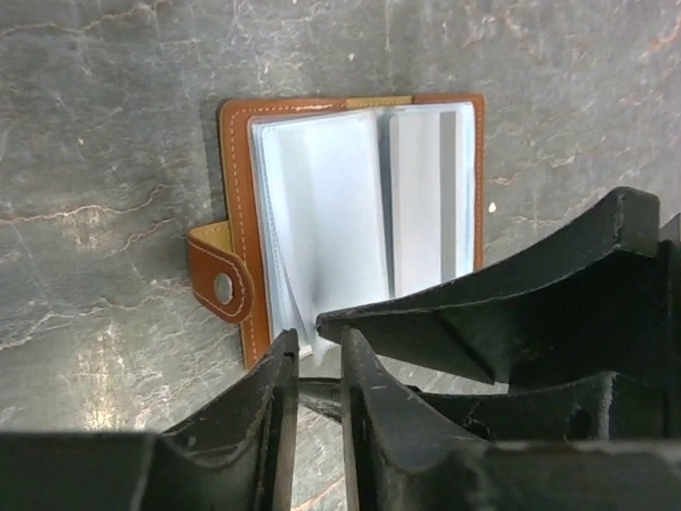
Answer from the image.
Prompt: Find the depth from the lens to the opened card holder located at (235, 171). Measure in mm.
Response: about 183 millimeters

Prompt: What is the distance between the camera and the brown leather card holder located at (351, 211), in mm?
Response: about 220 millimeters

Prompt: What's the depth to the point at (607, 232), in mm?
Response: about 130 millimeters

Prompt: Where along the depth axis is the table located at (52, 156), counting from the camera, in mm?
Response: about 148 millimeters

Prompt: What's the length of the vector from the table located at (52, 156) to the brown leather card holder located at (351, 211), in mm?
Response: about 113 millimeters

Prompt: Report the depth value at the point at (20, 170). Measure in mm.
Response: about 143 millimeters

